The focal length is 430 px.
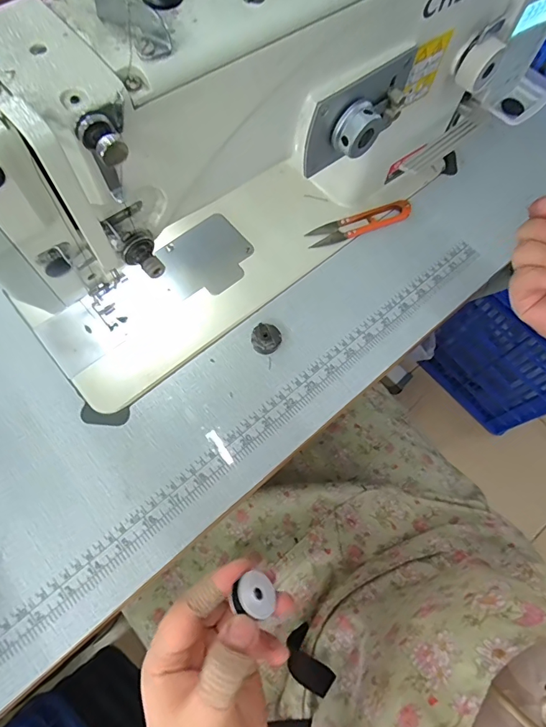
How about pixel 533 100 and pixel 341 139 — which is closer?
pixel 341 139

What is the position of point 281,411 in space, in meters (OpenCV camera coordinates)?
(0.008, 0.043, 0.384)

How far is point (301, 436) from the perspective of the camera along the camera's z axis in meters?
0.378

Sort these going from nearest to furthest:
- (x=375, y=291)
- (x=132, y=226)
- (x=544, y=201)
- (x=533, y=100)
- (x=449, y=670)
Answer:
(x=449, y=670)
(x=132, y=226)
(x=544, y=201)
(x=375, y=291)
(x=533, y=100)

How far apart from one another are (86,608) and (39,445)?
0.445ft

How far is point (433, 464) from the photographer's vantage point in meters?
0.551

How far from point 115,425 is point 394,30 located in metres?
0.366

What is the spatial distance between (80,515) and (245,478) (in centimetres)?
13.5

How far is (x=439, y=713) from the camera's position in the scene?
223 millimetres

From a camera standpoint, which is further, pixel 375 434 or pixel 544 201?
pixel 375 434

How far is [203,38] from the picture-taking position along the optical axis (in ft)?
0.718

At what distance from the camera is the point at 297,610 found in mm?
470

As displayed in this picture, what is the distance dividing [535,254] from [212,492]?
30.6cm

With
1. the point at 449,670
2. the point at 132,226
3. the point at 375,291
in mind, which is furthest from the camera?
the point at 375,291

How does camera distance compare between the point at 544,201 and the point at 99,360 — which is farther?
the point at 99,360

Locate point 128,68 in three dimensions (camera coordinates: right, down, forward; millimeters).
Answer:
(-70, -143, 208)

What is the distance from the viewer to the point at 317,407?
1.265ft

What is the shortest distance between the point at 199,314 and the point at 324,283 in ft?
0.424

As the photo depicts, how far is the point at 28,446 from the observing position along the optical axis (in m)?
0.365

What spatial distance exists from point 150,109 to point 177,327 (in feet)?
0.706

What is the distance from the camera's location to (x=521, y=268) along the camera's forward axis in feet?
1.044

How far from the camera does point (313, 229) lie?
0.455 metres

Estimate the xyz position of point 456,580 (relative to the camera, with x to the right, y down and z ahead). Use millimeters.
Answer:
(136, 161, 317)
